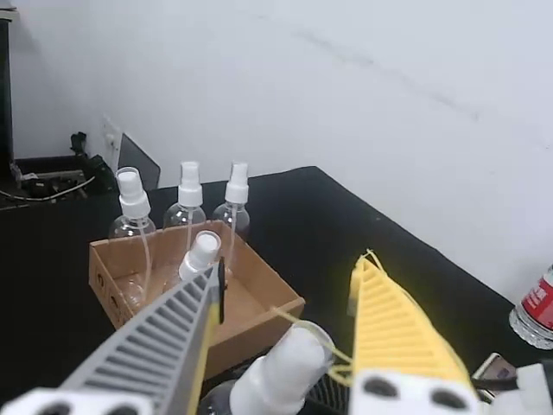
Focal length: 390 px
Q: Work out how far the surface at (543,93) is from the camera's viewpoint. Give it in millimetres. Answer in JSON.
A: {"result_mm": 571}
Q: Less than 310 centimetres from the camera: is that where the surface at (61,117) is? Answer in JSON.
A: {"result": true}
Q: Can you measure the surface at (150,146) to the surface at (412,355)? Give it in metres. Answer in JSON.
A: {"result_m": 1.325}
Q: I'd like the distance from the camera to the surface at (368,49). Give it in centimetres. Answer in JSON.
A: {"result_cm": 74.0}
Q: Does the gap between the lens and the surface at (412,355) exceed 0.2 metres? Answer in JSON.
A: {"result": false}
